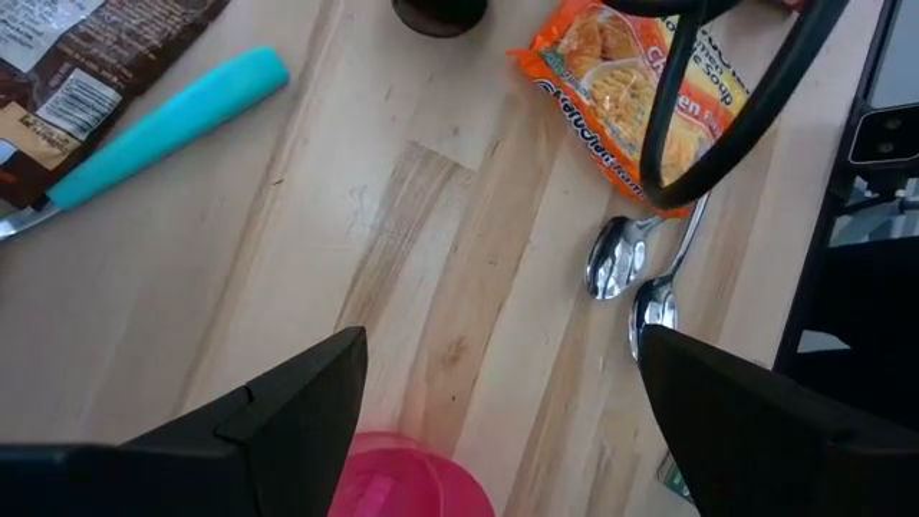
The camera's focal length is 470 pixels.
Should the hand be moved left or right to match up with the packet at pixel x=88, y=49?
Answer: left
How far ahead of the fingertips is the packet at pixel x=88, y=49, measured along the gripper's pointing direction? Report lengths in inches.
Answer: about 4.1 in
